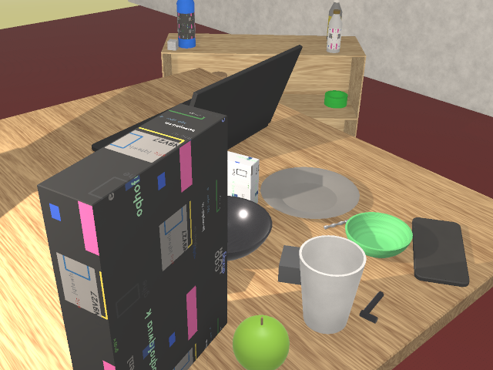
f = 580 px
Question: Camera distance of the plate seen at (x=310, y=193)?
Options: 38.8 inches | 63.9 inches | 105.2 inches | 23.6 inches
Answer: 38.8 inches

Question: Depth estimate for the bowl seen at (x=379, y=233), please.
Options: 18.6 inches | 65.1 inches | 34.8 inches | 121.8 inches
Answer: 34.8 inches

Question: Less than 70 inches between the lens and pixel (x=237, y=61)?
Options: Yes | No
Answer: No

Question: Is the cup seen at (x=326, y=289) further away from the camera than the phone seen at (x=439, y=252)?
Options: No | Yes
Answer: No

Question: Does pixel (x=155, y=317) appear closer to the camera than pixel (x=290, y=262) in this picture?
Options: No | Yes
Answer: Yes

